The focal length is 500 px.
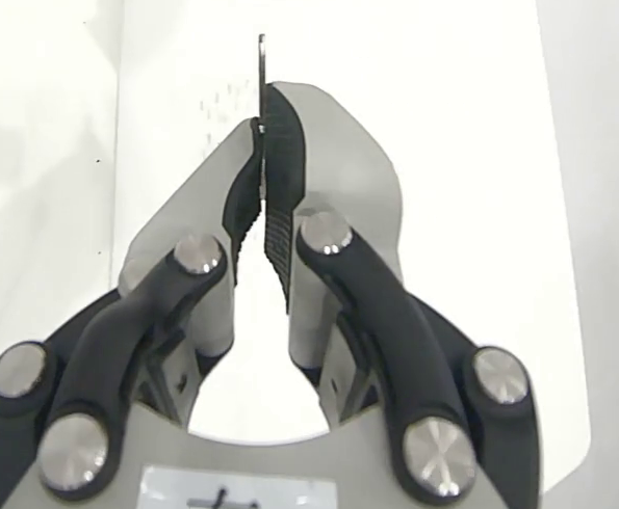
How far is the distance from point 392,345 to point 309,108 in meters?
0.051

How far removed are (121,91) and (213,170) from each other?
9.91 inches

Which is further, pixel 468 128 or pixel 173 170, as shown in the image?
pixel 468 128

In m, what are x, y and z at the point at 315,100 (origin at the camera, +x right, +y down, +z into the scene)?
(0.003, -0.033, 0.103)

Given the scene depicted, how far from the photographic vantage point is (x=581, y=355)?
63.0cm

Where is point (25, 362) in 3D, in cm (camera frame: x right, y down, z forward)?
(-4.0, 1.6, 7.1)

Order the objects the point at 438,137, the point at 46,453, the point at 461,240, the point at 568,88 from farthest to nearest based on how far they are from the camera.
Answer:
the point at 568,88 → the point at 461,240 → the point at 438,137 → the point at 46,453

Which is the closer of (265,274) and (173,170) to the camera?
(173,170)

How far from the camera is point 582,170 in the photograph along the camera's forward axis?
1767mm

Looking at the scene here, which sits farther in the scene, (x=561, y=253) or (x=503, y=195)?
(x=561, y=253)

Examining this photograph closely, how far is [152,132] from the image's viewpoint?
32.8 cm

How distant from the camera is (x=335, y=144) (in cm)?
9.8

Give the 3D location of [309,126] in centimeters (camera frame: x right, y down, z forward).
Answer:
(0.1, -2.6, 10.0)

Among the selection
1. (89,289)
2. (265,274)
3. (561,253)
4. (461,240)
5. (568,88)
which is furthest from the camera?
(568,88)

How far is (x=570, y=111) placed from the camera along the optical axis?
66.13 inches

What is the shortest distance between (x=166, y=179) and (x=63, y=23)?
127 mm

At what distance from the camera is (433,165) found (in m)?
0.456

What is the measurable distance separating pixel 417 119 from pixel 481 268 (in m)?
0.164

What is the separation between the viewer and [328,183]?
9.5 cm

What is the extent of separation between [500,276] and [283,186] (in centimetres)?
47.2

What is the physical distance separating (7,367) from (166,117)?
0.938 ft

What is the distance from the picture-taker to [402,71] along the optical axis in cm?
41.5

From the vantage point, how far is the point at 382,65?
404 mm
